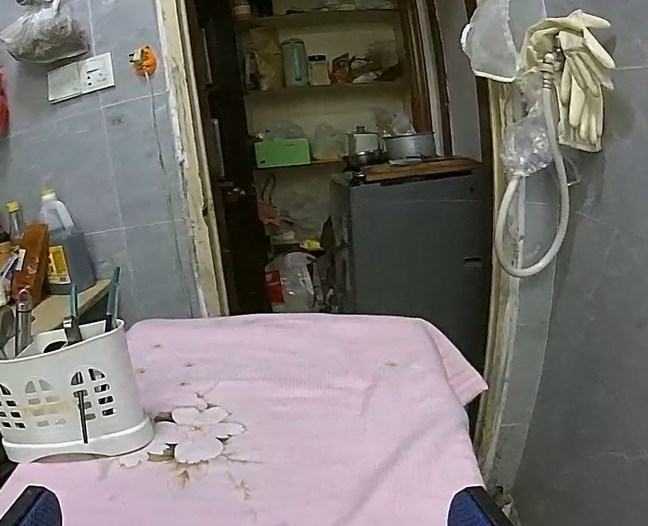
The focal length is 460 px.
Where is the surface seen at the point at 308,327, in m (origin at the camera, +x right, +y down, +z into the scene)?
(-0.023, 0.095, 0.680)

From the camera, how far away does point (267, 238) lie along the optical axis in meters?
2.040

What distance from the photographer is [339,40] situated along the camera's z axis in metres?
2.154

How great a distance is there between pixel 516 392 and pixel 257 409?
88.7 cm

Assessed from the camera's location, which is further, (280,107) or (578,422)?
(280,107)

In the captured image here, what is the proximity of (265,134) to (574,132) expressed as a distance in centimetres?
166.9

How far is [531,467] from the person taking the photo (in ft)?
3.604

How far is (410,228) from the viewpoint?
4.580 ft

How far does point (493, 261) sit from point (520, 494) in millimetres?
680

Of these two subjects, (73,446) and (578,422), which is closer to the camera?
(73,446)

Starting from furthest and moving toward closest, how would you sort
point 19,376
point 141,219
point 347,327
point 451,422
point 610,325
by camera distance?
1. point 141,219
2. point 610,325
3. point 347,327
4. point 451,422
5. point 19,376

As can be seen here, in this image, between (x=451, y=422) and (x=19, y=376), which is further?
(x=451, y=422)

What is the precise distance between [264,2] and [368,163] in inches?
42.43

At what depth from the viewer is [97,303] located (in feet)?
3.382

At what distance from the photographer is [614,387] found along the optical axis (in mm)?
732

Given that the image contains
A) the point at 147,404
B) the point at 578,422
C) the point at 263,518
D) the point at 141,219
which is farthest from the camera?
the point at 141,219

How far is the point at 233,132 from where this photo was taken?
1793mm

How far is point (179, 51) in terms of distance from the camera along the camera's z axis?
0.925m

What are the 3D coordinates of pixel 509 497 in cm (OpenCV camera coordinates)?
(58.6, 66.3, 117.8)

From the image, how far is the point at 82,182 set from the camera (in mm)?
982

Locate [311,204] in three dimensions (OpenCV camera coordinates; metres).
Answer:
(-0.057, -0.285, 2.251)

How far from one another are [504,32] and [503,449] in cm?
107.3

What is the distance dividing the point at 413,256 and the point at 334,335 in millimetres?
818
